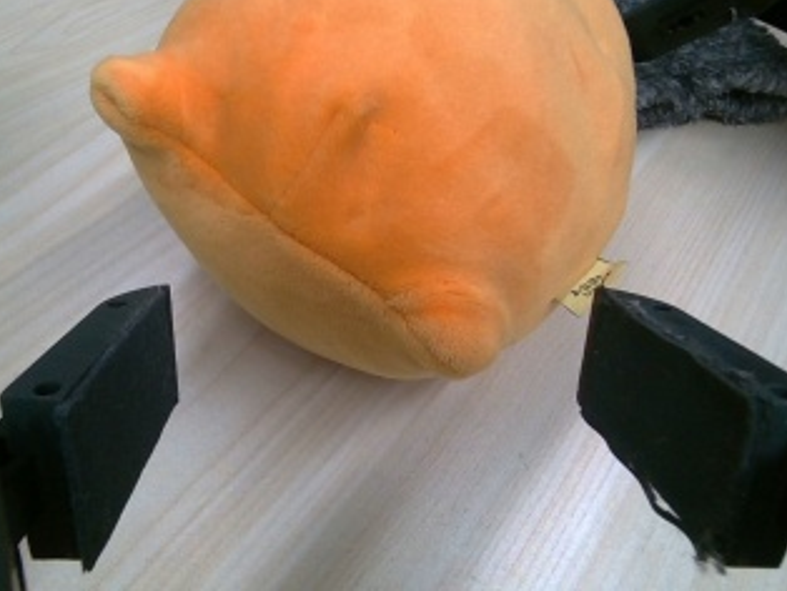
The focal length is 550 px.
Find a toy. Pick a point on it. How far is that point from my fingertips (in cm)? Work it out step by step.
Where the fingertips would meet: at (377, 326), depth: about 11.4 cm
Toy: at (389, 166), depth: about 11.3 cm
Forward = object depth - fingertip depth = 11.3 - 11.4 = -0.1 cm
Right of the fingertips: about 0.3 cm
Down from the fingertips: about -3.3 cm
Straight-line distance = sqrt(forward^2 + right^2 + down^2) = sqrt((-0.1)^2 + 0.3^2 + (-3.3)^2) = 3.3 cm
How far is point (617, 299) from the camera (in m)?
0.09
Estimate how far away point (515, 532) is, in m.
0.16
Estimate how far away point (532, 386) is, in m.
0.18
